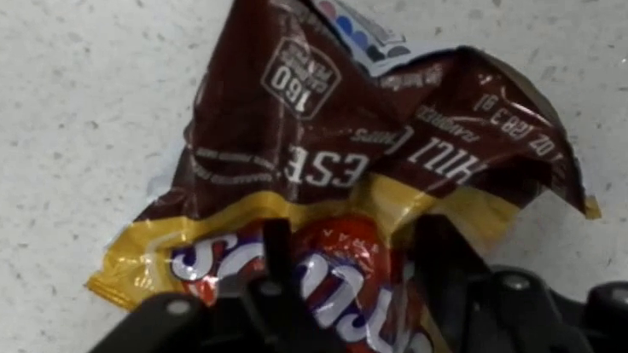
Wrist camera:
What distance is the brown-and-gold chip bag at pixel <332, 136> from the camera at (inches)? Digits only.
5.8
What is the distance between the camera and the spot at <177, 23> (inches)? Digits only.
6.9
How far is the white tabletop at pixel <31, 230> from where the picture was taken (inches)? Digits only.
7.7
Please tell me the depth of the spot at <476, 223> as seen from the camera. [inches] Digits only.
6.7
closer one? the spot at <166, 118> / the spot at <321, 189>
spot at <321, 189>
